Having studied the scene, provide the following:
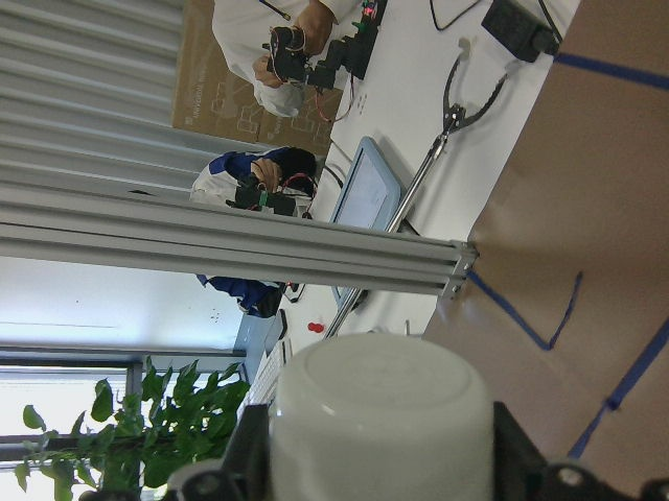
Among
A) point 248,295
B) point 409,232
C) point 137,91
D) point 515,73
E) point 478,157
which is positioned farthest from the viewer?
point 137,91

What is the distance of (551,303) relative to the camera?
18.34 inches

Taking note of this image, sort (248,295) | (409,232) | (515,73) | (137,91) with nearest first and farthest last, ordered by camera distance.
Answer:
(515,73) < (409,232) < (248,295) < (137,91)

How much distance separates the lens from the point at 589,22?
1.502ft

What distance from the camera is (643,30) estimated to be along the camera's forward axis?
40.8cm

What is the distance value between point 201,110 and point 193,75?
186 mm

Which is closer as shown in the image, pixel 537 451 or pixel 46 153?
pixel 537 451

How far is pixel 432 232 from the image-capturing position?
2.548 feet

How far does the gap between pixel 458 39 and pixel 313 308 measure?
66.5 cm

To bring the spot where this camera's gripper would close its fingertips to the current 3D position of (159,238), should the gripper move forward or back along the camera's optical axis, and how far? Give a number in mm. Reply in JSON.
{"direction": "forward", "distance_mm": 264}

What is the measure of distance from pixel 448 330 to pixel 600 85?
0.311m

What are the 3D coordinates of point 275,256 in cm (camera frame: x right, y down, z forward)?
(-5.9, 0.6, 47.2)

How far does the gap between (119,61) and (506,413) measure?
330.1 cm

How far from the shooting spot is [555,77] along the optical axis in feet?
1.603

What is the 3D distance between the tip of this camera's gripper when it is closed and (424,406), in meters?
0.053

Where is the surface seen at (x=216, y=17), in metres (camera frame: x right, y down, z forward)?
(-0.334, -0.651, 1.352)

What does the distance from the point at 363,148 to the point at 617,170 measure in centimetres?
58.9

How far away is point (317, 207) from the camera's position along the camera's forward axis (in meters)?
1.229

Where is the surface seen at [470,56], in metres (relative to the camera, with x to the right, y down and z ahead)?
(0.203, -0.293, 0.735)

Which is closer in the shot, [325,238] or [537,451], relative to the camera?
[537,451]

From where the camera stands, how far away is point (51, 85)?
285.8 centimetres

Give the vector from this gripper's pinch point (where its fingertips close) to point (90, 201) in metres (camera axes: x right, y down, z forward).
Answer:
(-0.212, -0.097, 0.234)

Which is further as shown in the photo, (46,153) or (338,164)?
(46,153)

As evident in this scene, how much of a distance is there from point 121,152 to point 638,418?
130.56 inches

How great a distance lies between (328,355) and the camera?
0.136 m

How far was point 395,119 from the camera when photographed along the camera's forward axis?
0.921 metres

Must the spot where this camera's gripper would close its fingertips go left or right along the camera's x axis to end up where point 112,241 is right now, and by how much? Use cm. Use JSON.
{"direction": "left", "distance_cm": 20.3}
